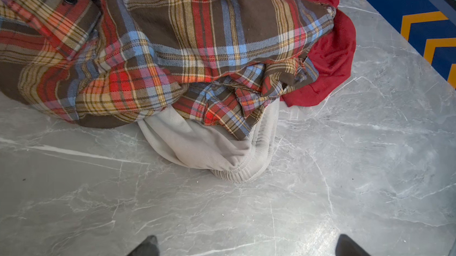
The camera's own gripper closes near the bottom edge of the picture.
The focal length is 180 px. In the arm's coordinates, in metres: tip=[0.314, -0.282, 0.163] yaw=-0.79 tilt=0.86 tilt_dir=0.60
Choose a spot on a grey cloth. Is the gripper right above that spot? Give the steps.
Grey cloth: pixel (209, 148)
Where the gripper would land: (224, 230)
Gap right in the image: about -0.026 m
Gap up in the image: about 0.085 m
Image right, in the arm's axes = (cos(yaw), sin(yaw)) = (cos(-0.79), sin(-0.79)) = (0.704, -0.710)
Image up, in the arm's axes = (-sin(yaw), cos(yaw)) = (0.710, 0.704)
Move = gap right * image right + gap up * image up = -0.026 * (0.704, -0.710) + 0.085 * (0.710, 0.704) = (0.042, 0.078) m
Goal = tip + move = (0.314, -0.282) + (0.042, 0.078) = (0.356, -0.204) m
Distance to move = sqrt(0.042^2 + 0.078^2) = 0.089 m
Lined up (within 0.02 m)? 0.089 >= 0.02, so no
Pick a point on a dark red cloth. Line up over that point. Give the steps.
Dark red cloth: pixel (332, 54)
Where the gripper would land: (224, 230)
Gap right in the image: about 0.195 m
Gap up in the image: about 0.292 m
Image right, in the arm's axes = (cos(yaw), sin(yaw)) = (cos(-0.79), sin(-0.79)) = (0.704, -0.710)
Image up, in the arm's axes = (-sin(yaw), cos(yaw)) = (0.710, 0.704)
Move = gap right * image right + gap up * image up = 0.195 * (0.704, -0.710) + 0.292 * (0.710, 0.704) = (0.345, 0.067) m
Goal = tip + move = (0.314, -0.282) + (0.345, 0.067) = (0.659, -0.215) m
Distance to move = sqrt(0.345^2 + 0.067^2) = 0.351 m
Lined up before the move (within 0.02 m)? 0.351 >= 0.02, so no
